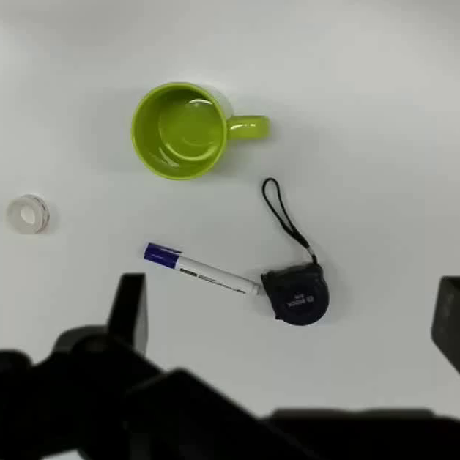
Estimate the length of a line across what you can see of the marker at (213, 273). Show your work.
Actual size: about 13.4 cm
Endpoints: (146, 249), (259, 291)
Apparent size = sqrt((259 - 146)^2 + (291 - 249)^2) = 121 px
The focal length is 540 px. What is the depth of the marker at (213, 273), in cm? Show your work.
Depth = focal length * actual size / apparent size = 540 * 13.4 / 121 = 59.8 cm
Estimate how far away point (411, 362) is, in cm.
59.8
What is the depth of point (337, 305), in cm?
59.2
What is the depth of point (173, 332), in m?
0.63
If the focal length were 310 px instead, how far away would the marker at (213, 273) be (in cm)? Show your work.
Depth = focal length * actual size / apparent size = 310 * 13.4 / 121 = 34.3 cm
